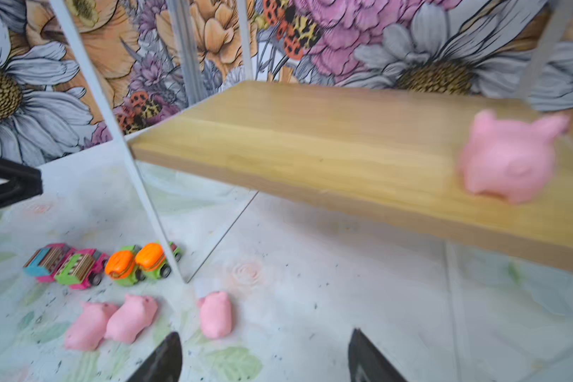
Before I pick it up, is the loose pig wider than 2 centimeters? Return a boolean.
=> True
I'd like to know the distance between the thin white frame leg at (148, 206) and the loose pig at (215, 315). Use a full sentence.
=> The distance of the thin white frame leg from the loose pig is about 11 centimeters.
